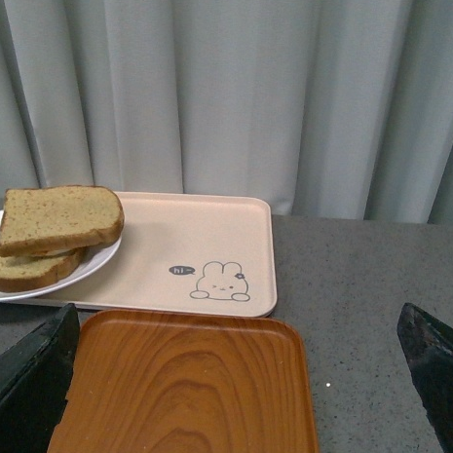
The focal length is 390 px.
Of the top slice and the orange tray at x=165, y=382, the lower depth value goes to the orange tray.
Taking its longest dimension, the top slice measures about 138 mm.
